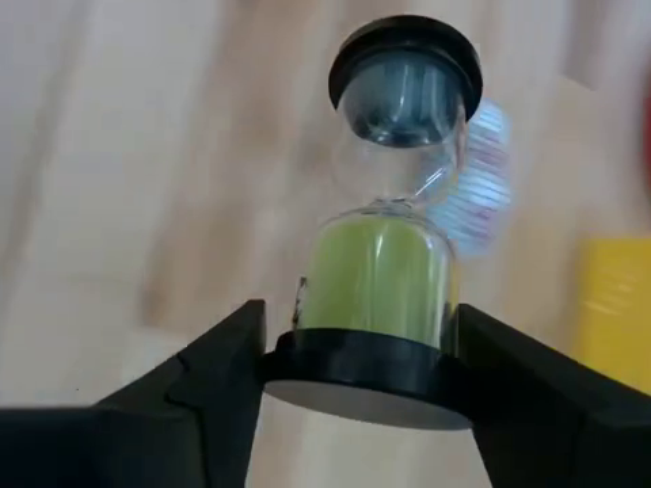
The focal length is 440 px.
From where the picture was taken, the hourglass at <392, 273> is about 9 centimetres away.
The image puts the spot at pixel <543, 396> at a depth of 7 centimetres.
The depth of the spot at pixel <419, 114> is 11 centimetres.
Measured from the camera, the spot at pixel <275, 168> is 19 centimetres away.
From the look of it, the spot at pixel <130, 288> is 17 centimetres from the camera.
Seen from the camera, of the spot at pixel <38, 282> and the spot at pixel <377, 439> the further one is the spot at pixel <377, 439>.
